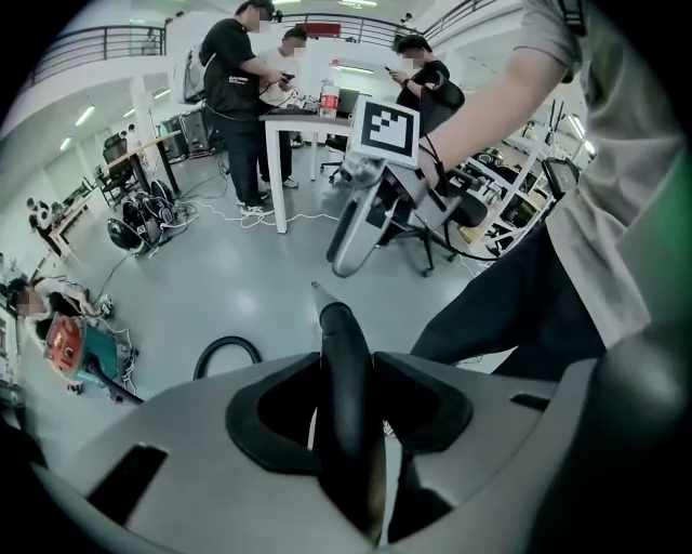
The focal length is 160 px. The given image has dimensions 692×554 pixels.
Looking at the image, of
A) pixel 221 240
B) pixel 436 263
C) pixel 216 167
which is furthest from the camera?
pixel 216 167

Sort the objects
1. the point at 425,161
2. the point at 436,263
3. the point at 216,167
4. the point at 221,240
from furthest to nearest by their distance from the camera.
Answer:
the point at 216,167, the point at 436,263, the point at 221,240, the point at 425,161

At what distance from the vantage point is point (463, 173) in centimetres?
60.3

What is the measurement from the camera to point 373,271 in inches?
43.16

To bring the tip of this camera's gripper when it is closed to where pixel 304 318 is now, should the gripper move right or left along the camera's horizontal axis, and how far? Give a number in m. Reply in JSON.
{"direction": "left", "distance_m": 0.227}

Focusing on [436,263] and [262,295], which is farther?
[436,263]

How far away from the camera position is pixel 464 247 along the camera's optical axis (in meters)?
1.52

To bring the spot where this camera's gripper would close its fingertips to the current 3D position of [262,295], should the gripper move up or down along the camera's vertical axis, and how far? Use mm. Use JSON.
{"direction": "down", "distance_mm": 74}

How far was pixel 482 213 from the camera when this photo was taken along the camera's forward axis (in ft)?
2.82

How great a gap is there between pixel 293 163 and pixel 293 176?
0.57 metres

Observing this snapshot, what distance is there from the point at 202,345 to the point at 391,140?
3.410 feet

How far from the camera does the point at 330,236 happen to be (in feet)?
4.02

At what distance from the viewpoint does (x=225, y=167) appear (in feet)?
6.29

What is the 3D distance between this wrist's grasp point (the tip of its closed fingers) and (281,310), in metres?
0.81

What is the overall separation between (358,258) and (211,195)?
2.12 m

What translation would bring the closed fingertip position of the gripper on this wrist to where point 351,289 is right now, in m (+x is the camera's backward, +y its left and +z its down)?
(-0.868, -0.026, 0.045)

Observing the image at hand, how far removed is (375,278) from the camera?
106.0 cm

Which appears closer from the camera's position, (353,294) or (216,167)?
(353,294)

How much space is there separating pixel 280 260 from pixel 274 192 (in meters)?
0.43

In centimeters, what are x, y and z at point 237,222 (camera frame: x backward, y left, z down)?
(-118.5, 90.8, -42.4)

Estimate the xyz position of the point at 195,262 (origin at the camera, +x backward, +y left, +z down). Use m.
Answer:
(-0.895, 1.049, -0.075)

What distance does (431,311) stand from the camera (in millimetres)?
982

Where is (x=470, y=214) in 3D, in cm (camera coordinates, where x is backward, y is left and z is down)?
(-75.6, -69.5, -32.6)

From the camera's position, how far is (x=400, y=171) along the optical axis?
0.14 meters

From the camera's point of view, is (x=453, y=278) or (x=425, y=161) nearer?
(x=425, y=161)

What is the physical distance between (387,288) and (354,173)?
926 millimetres

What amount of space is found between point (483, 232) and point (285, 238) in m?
1.89
